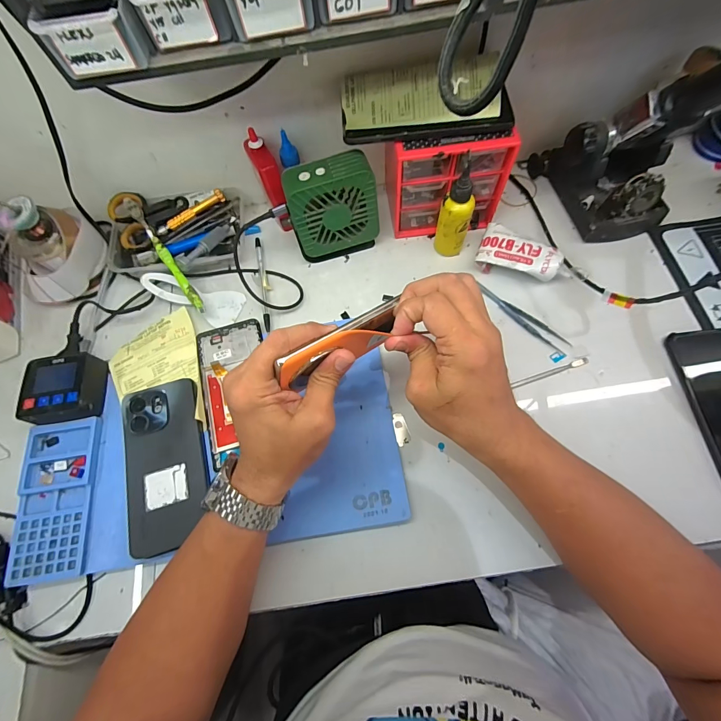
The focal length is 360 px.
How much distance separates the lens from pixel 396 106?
0.358m

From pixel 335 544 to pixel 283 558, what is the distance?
1.95 inches

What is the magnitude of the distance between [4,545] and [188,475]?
19.5cm

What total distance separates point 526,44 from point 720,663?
553mm

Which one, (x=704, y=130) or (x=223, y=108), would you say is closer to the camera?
(x=223, y=108)

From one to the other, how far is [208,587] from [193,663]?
2.12 inches

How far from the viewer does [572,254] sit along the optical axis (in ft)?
1.412

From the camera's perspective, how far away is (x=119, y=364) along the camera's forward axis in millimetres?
407

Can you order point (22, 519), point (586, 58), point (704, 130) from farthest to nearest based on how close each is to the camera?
point (704, 130), point (586, 58), point (22, 519)

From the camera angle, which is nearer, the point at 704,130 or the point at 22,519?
the point at 22,519

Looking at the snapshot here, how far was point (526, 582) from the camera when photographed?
0.493 meters

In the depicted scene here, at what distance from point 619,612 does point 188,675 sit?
1.062 ft

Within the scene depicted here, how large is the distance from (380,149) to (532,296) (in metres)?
0.258

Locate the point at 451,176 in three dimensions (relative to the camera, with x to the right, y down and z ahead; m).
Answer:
(0.099, -0.201, 0.390)

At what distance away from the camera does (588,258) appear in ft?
1.406

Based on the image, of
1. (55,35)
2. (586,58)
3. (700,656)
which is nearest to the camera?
(55,35)

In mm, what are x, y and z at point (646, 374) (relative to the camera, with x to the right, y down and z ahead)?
(301, 15, 376)

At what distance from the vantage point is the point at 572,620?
445mm

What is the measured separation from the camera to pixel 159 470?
0.351 metres

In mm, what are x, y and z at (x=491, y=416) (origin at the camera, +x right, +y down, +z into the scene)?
(93, 40, 254)

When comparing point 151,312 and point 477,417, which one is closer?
point 477,417

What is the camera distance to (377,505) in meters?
0.339

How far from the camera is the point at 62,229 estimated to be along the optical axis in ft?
1.363
